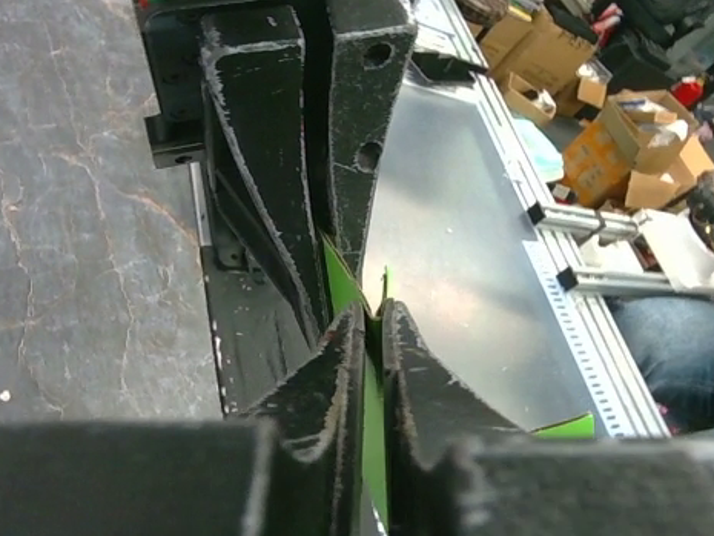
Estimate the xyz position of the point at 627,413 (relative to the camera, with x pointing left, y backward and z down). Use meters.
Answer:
(-0.335, -0.740, 0.180)

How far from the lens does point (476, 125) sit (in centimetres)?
95.1

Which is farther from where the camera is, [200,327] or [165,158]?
[200,327]

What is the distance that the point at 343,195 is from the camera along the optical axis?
170 mm

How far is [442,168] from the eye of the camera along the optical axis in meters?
0.837

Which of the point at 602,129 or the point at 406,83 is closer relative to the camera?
the point at 406,83

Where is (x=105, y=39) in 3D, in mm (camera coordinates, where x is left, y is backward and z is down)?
(270, -639, -245)

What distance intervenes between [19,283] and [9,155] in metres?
0.124

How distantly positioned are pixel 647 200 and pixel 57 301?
2438mm

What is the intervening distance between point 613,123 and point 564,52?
49.3 cm

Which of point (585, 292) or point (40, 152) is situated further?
point (585, 292)

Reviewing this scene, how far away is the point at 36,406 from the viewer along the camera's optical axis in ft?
1.397

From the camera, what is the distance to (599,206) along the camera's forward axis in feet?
8.210

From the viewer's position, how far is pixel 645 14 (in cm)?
346.2

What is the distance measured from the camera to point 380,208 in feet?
2.361

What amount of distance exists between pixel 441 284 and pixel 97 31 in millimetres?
469

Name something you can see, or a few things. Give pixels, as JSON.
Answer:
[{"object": "green sheet", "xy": [372, 427]}]

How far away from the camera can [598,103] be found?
297.7cm
